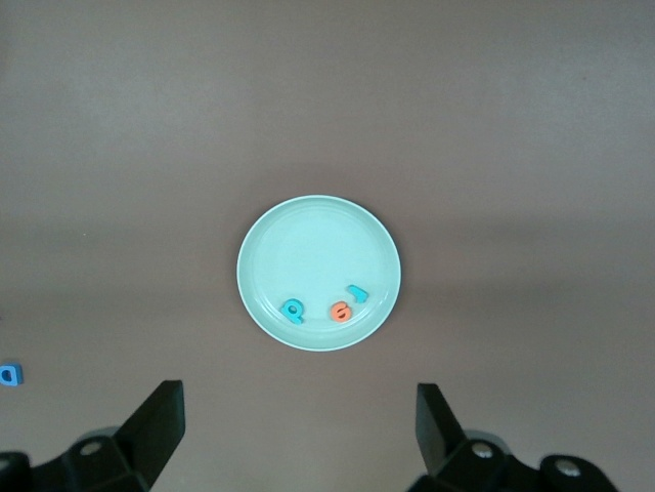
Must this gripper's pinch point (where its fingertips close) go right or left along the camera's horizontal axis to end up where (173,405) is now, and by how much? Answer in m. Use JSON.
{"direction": "left", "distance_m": 0.045}

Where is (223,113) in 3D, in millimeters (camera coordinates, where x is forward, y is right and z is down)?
(458, -124, -156)

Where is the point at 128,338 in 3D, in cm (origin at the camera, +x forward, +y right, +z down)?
(53.5, -27.4, 12.4)

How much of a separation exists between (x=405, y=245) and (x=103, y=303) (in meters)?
0.403

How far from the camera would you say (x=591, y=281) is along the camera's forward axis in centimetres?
49.3

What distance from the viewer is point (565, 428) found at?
0.545 m

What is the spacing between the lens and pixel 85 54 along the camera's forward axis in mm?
448

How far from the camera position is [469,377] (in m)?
0.531

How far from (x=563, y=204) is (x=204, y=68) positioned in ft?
1.478

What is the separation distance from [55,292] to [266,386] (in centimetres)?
30.8

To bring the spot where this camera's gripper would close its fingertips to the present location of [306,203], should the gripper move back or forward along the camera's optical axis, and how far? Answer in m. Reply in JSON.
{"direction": "forward", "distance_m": 0.305}

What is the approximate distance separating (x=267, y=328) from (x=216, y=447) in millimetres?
220

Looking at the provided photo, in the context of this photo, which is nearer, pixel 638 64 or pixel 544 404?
pixel 638 64

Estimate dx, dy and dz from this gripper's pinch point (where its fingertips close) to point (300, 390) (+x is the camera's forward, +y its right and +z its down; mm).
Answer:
(381, -30, 136)

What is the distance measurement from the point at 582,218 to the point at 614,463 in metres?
0.362

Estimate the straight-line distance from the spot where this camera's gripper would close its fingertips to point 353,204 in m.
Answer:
0.316

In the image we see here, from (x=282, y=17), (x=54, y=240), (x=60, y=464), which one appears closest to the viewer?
(x=60, y=464)

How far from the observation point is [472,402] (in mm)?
540

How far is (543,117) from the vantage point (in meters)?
0.449

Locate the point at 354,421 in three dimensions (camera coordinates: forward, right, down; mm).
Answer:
(555, 35, 245)

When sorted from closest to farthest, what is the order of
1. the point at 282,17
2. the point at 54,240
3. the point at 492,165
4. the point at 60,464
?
the point at 60,464, the point at 282,17, the point at 492,165, the point at 54,240

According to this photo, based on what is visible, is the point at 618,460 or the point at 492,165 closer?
the point at 492,165

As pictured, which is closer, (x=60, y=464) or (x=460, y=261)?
(x=60, y=464)

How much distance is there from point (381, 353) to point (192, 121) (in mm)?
373

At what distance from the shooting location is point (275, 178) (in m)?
0.475

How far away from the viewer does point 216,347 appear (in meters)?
0.534

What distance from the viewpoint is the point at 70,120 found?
18.34 inches
